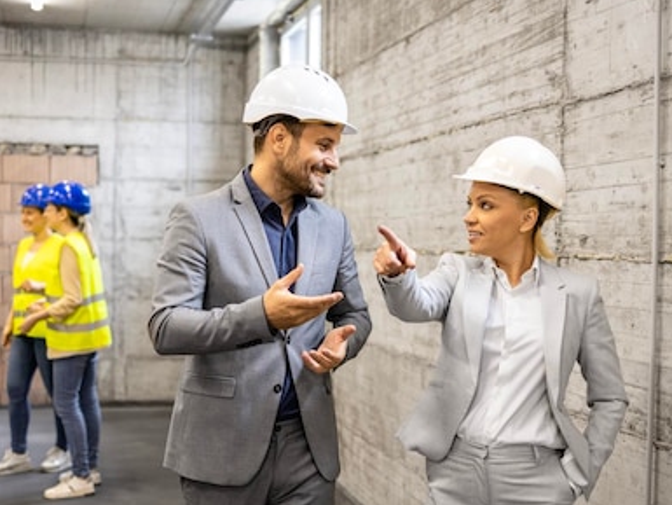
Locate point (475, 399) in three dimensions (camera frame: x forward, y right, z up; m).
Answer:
(2.32, 0.33, -0.35)

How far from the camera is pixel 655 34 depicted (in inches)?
111

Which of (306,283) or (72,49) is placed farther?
(72,49)

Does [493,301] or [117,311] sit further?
[117,311]

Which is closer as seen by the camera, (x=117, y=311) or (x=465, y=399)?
(x=465, y=399)

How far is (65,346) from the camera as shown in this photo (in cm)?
531

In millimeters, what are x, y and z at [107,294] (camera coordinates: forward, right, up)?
(8654, -2022, -370)

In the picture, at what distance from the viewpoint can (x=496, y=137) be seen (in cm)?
384

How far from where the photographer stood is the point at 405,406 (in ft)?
15.6

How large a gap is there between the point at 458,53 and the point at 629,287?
163 centimetres

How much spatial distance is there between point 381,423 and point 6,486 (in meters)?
2.31

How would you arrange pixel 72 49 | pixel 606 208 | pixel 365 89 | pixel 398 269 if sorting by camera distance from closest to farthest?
pixel 398 269 < pixel 606 208 < pixel 365 89 < pixel 72 49

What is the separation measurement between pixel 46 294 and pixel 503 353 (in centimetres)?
380

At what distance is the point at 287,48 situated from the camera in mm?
8040

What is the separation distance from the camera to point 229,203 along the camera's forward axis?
238 centimetres

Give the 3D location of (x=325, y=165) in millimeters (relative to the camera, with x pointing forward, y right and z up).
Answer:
(2377, -26, 210)

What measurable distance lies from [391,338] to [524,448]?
2.72 m

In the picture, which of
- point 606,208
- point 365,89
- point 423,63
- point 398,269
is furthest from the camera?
point 365,89

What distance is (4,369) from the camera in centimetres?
841

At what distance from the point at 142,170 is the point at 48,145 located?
835 millimetres

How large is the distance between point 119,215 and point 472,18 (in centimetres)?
527

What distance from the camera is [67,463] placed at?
6.06 meters

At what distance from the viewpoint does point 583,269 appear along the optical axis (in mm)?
3225
